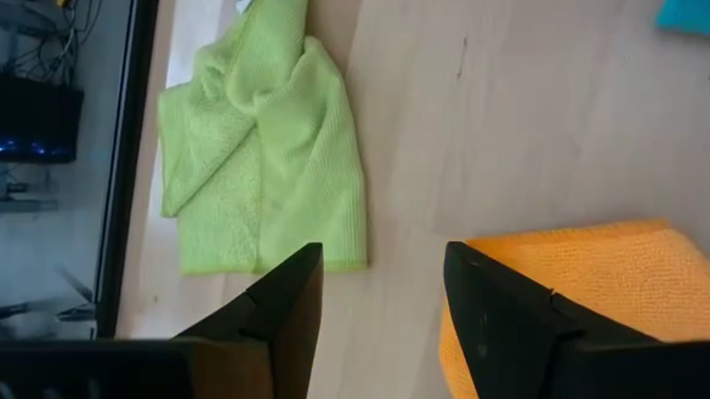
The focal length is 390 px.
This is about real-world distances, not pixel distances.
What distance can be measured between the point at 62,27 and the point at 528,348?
347.5 cm

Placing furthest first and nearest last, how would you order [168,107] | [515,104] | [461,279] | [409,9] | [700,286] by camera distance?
1. [168,107]
2. [409,9]
3. [515,104]
4. [700,286]
5. [461,279]

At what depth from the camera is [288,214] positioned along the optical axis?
26.5 cm

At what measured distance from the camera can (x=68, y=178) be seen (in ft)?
8.528

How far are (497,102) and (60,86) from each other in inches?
120.48

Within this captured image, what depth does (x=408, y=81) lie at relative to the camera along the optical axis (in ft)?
0.746

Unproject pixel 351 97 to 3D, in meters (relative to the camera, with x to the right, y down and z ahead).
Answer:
(-0.002, -0.065, 0.249)

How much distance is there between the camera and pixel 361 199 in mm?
238

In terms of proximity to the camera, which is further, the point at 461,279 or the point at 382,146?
the point at 382,146

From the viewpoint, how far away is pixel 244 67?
0.255 metres

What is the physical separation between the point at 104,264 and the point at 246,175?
225 mm

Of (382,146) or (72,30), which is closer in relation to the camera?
(382,146)

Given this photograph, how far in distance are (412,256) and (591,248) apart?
0.297 feet

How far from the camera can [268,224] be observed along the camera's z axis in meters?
0.279

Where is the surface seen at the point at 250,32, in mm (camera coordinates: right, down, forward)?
(-69, -110, 255)

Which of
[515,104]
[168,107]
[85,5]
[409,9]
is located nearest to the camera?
[515,104]

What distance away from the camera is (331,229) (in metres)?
0.244

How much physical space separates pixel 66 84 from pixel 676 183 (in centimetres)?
323.6

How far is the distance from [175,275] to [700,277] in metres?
0.366

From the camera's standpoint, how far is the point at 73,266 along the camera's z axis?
2564 millimetres

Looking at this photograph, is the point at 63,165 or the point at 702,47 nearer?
the point at 702,47

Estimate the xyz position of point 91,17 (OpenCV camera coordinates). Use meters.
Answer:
(-1.668, -1.152, 2.417)

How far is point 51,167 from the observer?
107.90 inches
